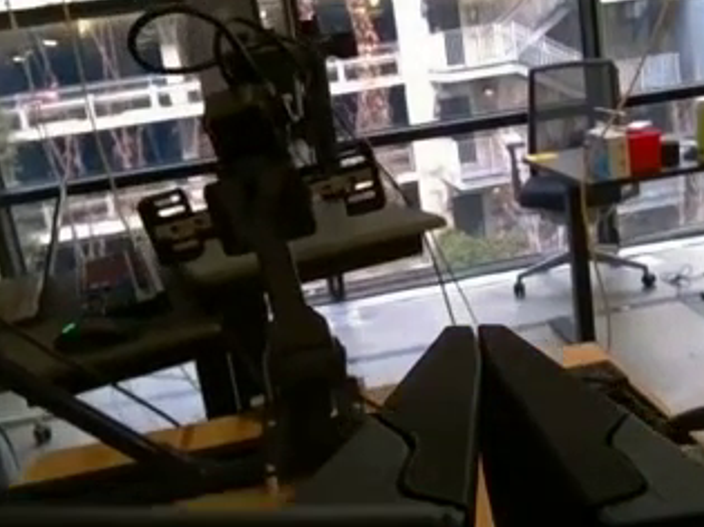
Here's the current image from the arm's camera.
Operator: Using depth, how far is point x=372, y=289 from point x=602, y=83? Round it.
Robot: About 162 cm
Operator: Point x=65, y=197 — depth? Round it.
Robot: About 370 cm
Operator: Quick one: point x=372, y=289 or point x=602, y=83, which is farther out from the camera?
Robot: Point x=372, y=289
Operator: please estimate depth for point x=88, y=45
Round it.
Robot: About 354 cm
